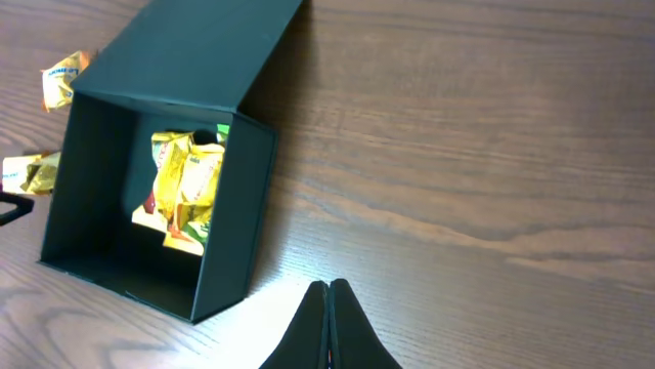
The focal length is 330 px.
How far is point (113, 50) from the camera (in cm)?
35.6
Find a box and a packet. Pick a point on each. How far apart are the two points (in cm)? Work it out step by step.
Box: at (167, 81), depth ≈ 31.1 cm
Packet: at (67, 70), depth ≈ 41.1 cm
Difference across the image ≈ 18.0 cm
Depth difference = 41.1 − 31.1 = 10.0 cm
Distance = √(difference across the image² + depth difference²) = √(18.0² + 10.0²) = 20.6 cm
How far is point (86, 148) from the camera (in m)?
0.353
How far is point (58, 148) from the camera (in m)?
0.450
